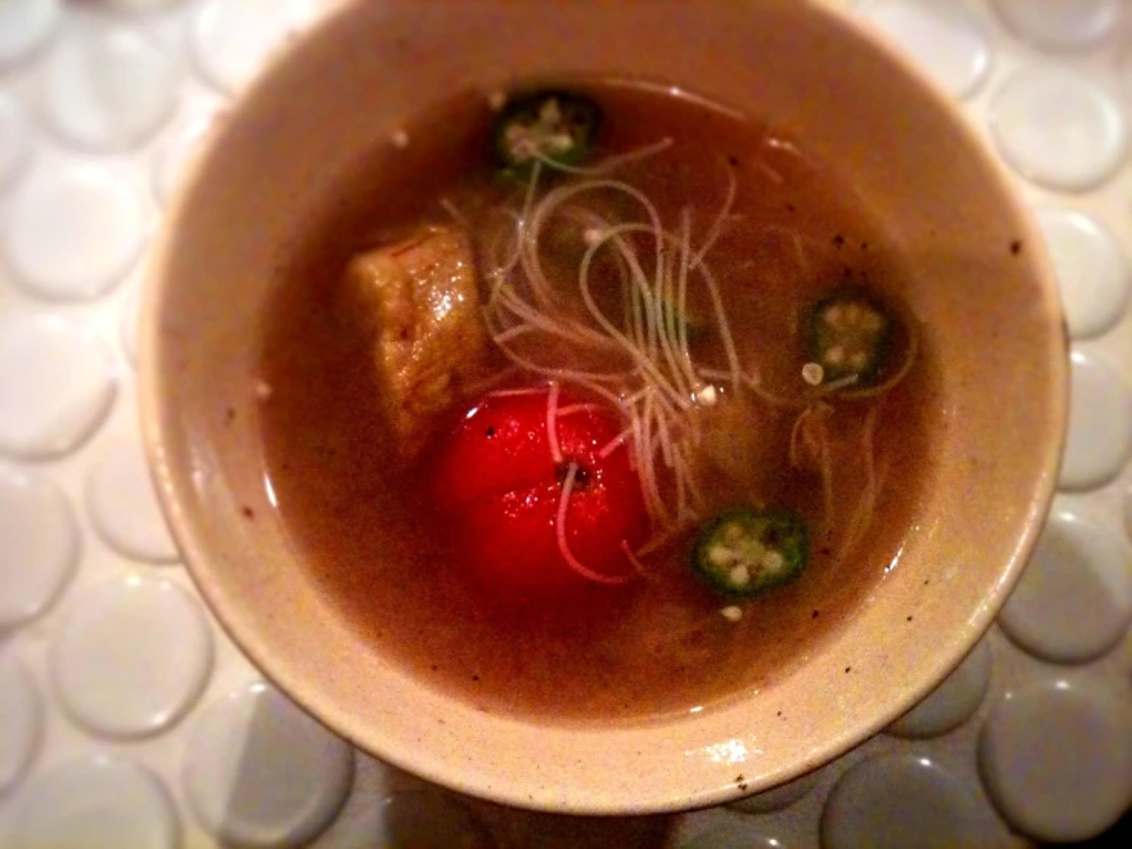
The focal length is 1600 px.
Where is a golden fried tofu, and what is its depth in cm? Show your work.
Position in the image: (422, 327)
Endpoints: (422, 229), (422, 446)
Size in pixels = 446 - 229 = 217 px
Actual size ≈ 2.9 cm
Depth = focal length · actual size / size in pixels = 1600 · 2.9 / 217 = 21.4 cm
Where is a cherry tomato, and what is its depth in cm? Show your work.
Position in the image: (529, 494)
Endpoints: (466, 414), (622, 583)
Size in pixels = √((622 - 466)² + (583 - 414)²) = 230 px
Actual size ≈ 3.0 cm
Depth = focal length · actual size / size in pixels = 1600 · 3.0 / 230 = 20.9 cm
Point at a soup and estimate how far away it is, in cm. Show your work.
Position in the image: (598, 403)
Endpoints: (262, 376), (929, 426)
Size in pixels = √((929 - 262)² + (426 - 376)²) = 669 px
Actual size ≈ 8.9 cm
Depth = focal length · actual size / size in pixels = 1600 · 8.9 / 669 = 21.3 cm
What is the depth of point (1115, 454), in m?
0.216
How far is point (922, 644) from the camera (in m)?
0.184
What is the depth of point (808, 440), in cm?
21.4
